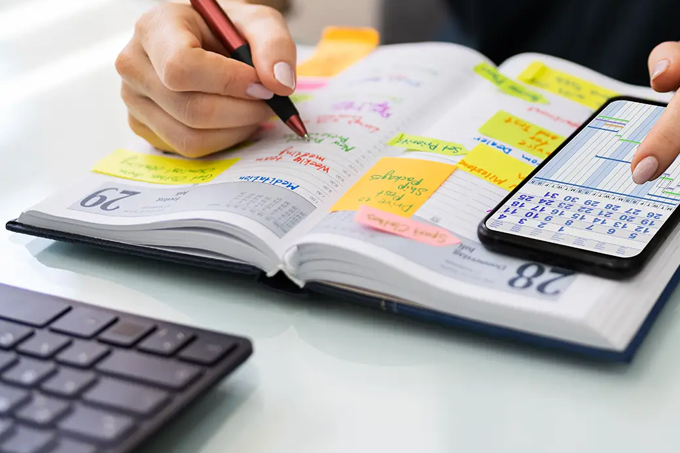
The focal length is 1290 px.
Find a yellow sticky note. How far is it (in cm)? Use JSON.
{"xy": [160, 168], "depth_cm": 54.3}
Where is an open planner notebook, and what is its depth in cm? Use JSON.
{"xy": [391, 199], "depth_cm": 49.5}
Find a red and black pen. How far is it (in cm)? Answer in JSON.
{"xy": [211, 12], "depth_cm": 56.3}
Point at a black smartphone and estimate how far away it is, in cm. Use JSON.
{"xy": [597, 198], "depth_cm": 49.6}
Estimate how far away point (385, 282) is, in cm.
46.4
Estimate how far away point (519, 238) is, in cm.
47.0
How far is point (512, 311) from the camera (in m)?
0.45
